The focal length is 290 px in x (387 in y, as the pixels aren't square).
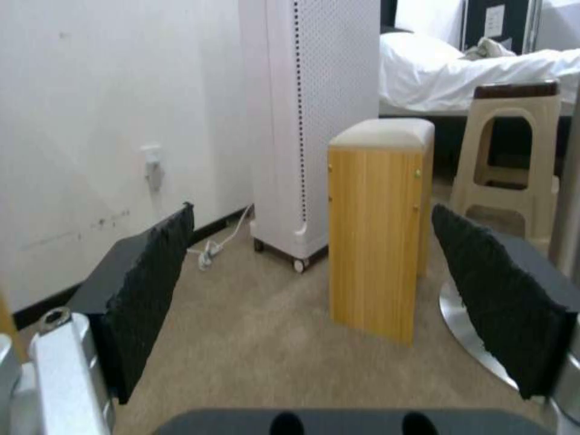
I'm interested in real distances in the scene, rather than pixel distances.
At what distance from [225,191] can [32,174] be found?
2.407ft

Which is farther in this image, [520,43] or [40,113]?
[520,43]

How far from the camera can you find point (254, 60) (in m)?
1.009

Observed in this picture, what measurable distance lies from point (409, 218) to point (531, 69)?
1122 millimetres

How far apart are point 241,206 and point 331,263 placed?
83.5 centimetres

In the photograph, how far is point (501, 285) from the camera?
0.087 meters

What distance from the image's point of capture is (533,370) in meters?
0.077

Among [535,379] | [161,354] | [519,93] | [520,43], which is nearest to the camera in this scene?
[535,379]

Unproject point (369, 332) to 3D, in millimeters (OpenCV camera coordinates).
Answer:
(219, 244, 827)

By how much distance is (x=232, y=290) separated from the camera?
105.3 cm

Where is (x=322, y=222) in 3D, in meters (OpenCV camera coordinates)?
(0.118, 0.014, 1.121)

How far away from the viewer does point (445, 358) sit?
2.421ft

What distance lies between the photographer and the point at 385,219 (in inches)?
28.76

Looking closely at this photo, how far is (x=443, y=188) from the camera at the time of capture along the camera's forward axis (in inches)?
64.89

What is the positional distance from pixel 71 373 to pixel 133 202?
1.253 meters

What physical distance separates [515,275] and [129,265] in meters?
0.111

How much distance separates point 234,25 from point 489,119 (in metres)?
1.148

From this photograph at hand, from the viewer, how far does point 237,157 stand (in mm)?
1494

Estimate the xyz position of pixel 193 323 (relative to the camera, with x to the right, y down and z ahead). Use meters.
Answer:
(-0.306, 0.249, 0.915)

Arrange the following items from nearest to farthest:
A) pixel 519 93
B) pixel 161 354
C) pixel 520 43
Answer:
pixel 161 354 → pixel 519 93 → pixel 520 43

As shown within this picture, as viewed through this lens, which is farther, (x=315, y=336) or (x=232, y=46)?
(x=232, y=46)

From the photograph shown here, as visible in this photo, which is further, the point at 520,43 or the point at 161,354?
the point at 520,43

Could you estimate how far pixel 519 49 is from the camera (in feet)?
11.094
